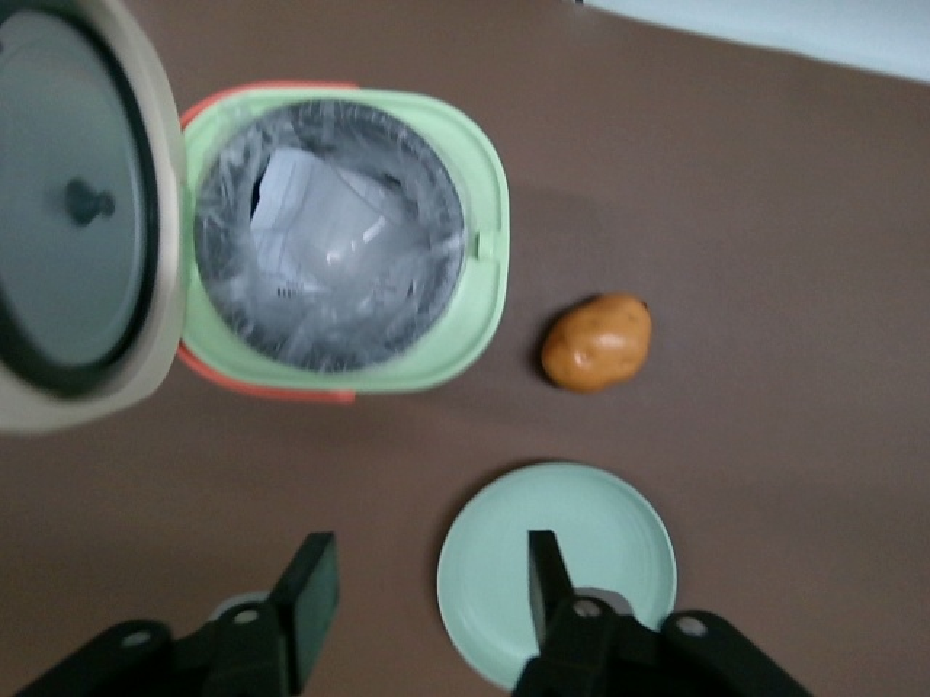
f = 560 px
Judging by the image, how wide do you think the potato is in metres? Reply in plain English. -> It measures about 0.090m.
